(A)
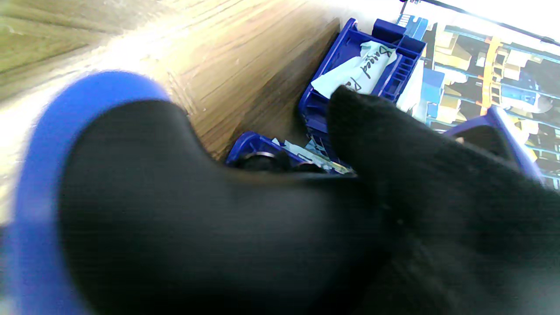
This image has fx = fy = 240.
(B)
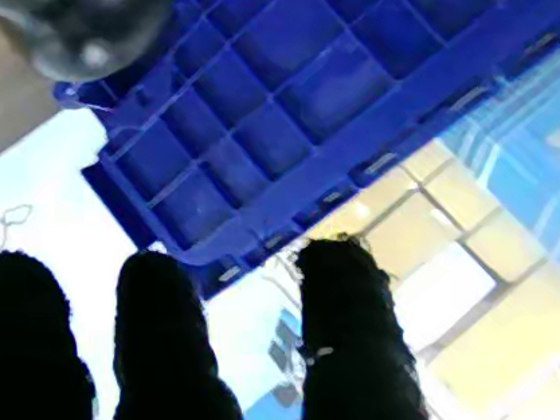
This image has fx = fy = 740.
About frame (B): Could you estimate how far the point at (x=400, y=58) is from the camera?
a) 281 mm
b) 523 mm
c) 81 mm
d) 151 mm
a
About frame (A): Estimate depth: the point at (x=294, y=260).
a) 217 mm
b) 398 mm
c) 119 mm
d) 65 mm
d
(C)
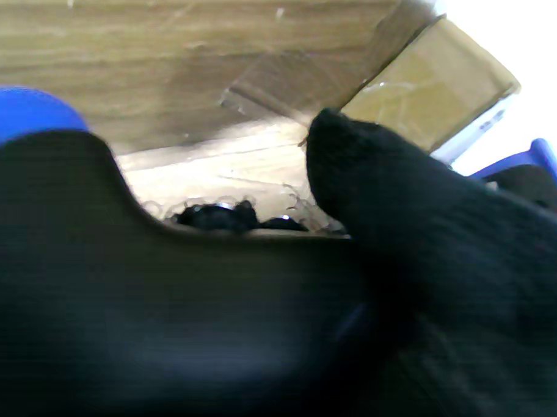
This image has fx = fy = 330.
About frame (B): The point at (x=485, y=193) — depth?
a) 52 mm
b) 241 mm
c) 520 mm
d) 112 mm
c
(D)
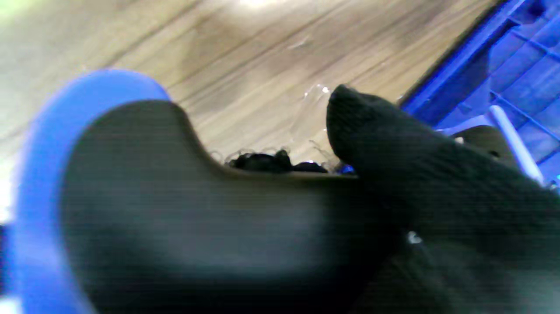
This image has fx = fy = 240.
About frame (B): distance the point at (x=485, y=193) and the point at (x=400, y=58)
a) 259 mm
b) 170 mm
a
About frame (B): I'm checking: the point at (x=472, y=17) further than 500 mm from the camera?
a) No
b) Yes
a
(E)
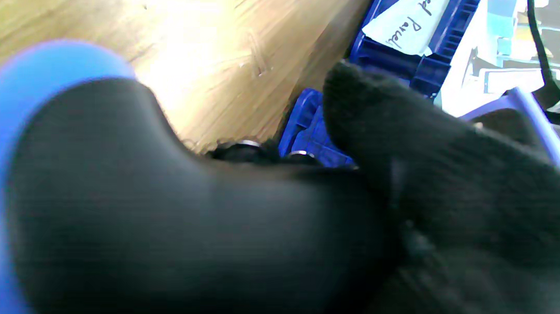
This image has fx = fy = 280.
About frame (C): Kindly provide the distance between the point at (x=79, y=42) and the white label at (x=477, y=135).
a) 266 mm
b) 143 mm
b
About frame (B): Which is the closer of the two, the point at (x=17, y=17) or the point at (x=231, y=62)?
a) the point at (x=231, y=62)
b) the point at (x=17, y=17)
b
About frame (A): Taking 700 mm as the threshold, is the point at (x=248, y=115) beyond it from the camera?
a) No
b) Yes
a
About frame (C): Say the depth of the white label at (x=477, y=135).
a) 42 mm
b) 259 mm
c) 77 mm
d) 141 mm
d
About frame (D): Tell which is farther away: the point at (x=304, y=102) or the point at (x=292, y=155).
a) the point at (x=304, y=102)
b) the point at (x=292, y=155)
b
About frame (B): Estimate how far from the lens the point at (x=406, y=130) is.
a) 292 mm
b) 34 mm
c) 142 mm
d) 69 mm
a
